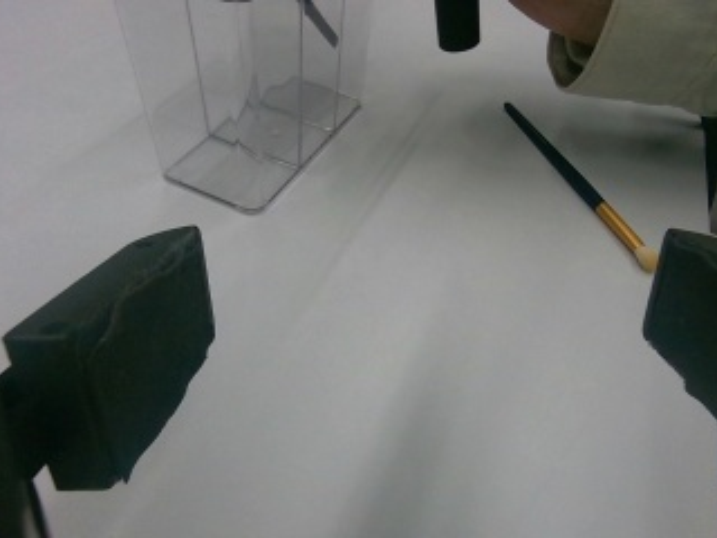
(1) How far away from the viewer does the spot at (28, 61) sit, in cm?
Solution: 31
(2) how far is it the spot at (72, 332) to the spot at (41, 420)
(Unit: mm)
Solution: 12
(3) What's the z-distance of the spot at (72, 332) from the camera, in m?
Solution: 0.06
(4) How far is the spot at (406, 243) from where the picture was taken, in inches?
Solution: 10
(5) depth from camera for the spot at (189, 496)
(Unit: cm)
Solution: 16
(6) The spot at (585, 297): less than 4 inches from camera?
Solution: No.
